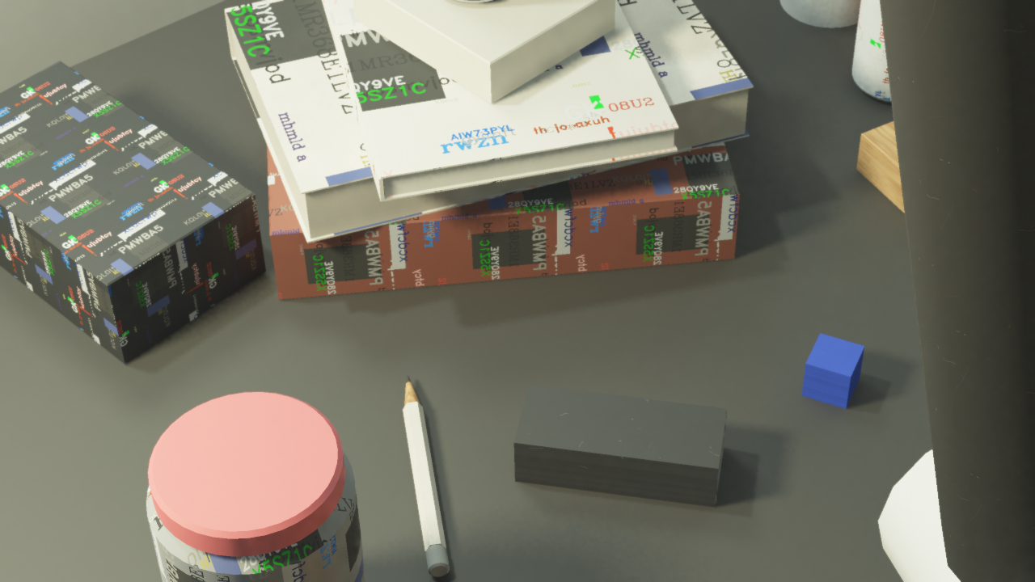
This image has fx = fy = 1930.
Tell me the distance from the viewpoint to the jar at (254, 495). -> 76.0 cm
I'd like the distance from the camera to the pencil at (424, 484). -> 92.0 cm
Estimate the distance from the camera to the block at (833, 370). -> 95.1 cm
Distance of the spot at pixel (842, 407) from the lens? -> 96.4 cm
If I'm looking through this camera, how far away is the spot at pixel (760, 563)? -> 89.4 cm
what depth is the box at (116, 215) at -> 99.2 cm
